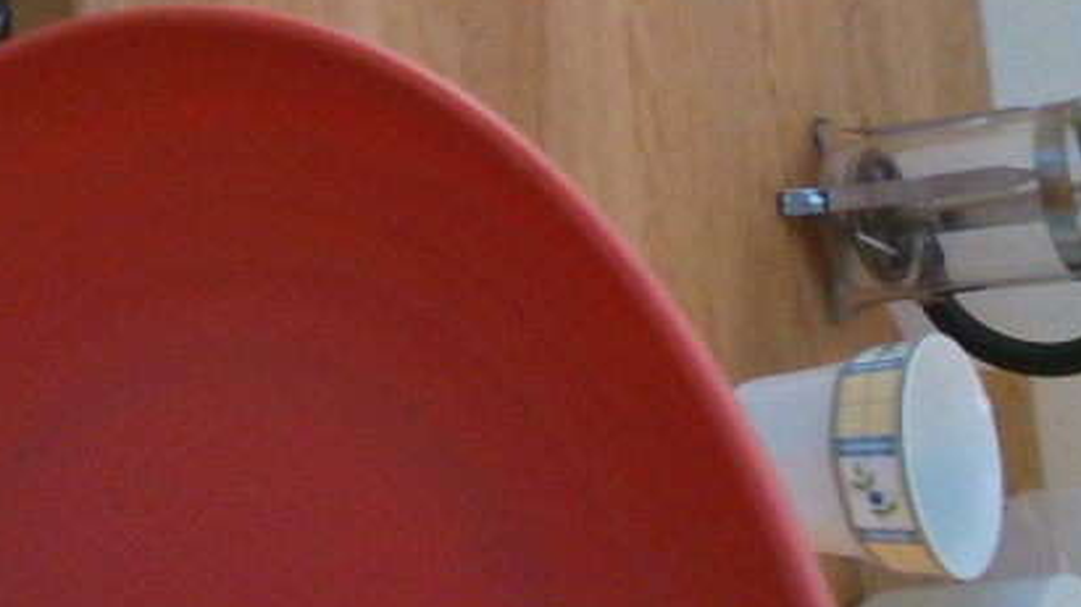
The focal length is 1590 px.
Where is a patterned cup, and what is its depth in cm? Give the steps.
Location: (879, 442)
Edges: (853, 359), (911, 572)
Size in the image = sqrt((911 - 853)**2 + (572 - 359)**2) = 221 px
Physical size ~ 7.1 cm
Depth = focal length * physical size / size in the image = 1590 * 7.1 / 221 = 51.1 cm
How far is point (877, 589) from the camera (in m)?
0.65
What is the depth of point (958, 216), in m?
0.62
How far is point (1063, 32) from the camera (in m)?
0.88
